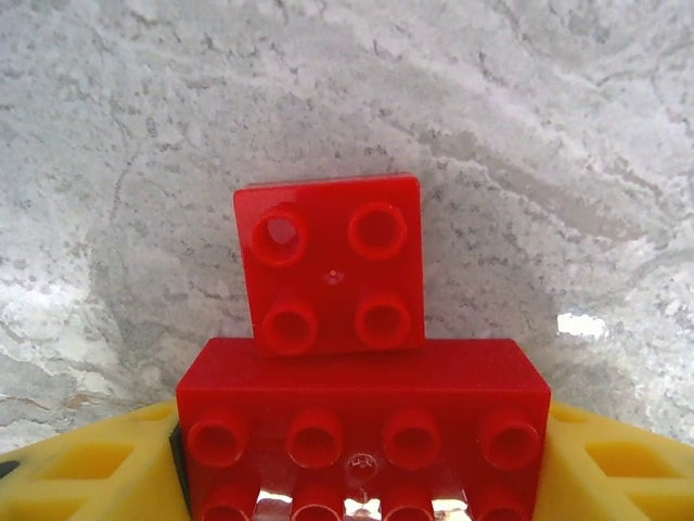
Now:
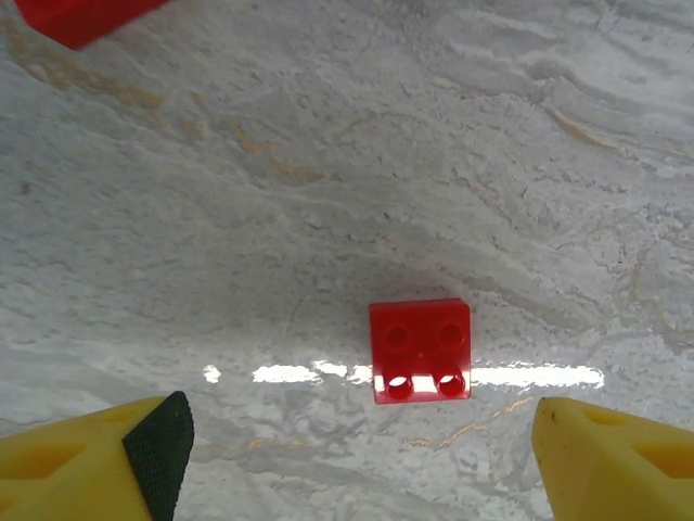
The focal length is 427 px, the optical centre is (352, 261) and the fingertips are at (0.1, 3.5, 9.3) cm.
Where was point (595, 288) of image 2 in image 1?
[660, 163]
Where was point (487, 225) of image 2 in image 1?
[471, 28]
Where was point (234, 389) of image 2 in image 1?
[34, 313]
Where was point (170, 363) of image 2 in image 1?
out of view
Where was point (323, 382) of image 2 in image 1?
[179, 307]
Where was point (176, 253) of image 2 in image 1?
out of view
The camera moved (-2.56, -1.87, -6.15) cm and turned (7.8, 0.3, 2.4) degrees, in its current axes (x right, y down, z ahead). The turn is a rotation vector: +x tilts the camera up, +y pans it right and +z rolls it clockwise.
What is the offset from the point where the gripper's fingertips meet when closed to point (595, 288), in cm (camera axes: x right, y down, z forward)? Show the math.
Same point in image 1: (660, 163)
Lens distortion: small
Corrected for the turn = (660, 163) rotated by (-7.8, -0.3, -2.4) degrees = (646, 211)
Disparity in y = 211 - 288 = -77 px
Pixels from centre = 211 - 261 = -50 px
Depth = (focal length * move down - pixels from centre * move ahead) / disparity = (427 * (-1.87) - (-50) * (-6.15)) / (-77) = (-798.49 - 307.5) / (-77) = -1105.99 / (-77) = 14.4 cm
Right of the camera = (x - centre x) * depth / focal length = (595 - 352) * 14.4 / 427 = 8.2 cm
Down from the camera = (y - centre y) * depth / focal length = (288 - 261) * 14.4 / 427 = 0.9 cm
From the fingertips = (right, down, depth) - fingertips = (8.2, 0.9, 14.4) - (0.1, 3.5, 9.3) = (8.1, -2.6, 5.1) cm
Between the fingers? no
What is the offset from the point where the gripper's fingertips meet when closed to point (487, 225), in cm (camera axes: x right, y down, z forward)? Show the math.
Same point in image 1: (471, 28)
Lens distortion: small
Corrected for the turn = (471, 28) rotated by (-7.8, -0.3, -2.4) degrees = (453, 95)
Disparity in y = 95 - 225 = -130 px
Pixels from centre = 95 - 261 = -166 px
Depth = (focal length * move down - pixels from centre * move ahead) / disparity = (427 * (-1.87) - (-166) * (-6.15)) / (-130) = (-798.49 - 1020.9) / (-130) = -1819.39 / (-130) = 14.0 cm
Right of the camera = (x - centre x) * depth / focal length = (487 - 352) * 14.0 / 427 = 4.4 cm
Down from the camera = (y - centre y) * depth / focal length = (225 - 261) * 14.0 / 427 = -1.2 cm
From the fingertips = (right, down, depth) - fingertips = (4.4, -1.2, 14.0) - (0.1, 3.5, 9.3) = (4.3, -4.7, 4.7) cm
Between the fingers? no
